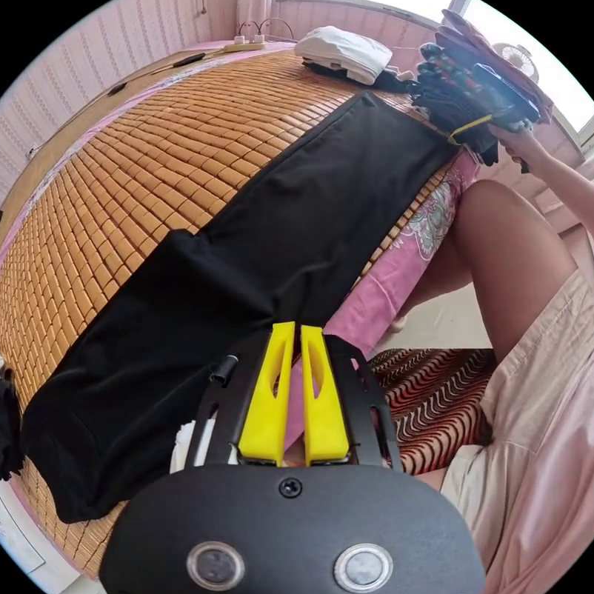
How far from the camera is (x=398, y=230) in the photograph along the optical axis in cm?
25.1

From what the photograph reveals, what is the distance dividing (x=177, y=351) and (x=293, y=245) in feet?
0.544

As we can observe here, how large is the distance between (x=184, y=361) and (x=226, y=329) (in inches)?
2.22

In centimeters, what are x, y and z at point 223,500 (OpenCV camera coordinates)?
(-1.9, 5.1, 3.5)

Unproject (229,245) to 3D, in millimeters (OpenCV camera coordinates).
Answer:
(-72, -57, 219)

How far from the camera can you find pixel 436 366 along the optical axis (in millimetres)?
344

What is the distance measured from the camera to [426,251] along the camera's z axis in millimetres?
274

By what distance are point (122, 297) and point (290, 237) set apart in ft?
0.687

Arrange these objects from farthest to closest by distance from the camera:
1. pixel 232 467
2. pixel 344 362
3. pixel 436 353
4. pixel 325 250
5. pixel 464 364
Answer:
pixel 436 353 → pixel 464 364 → pixel 325 250 → pixel 344 362 → pixel 232 467

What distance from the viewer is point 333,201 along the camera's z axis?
0.235m

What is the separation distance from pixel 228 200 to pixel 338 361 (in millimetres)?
245

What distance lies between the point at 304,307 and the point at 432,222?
0.818ft

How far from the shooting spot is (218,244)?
0.219m

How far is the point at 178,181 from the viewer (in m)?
0.260

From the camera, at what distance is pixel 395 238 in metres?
0.248

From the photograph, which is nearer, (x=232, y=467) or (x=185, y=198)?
(x=232, y=467)

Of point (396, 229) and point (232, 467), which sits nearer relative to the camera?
point (232, 467)

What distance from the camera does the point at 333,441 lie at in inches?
2.25

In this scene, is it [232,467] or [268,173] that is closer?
[232,467]

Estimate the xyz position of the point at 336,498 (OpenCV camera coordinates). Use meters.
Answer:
(0.010, 0.051, 0.036)

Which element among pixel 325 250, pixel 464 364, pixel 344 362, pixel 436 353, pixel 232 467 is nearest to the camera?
pixel 232 467

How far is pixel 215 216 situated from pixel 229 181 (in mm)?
72

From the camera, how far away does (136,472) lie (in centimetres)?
14.1
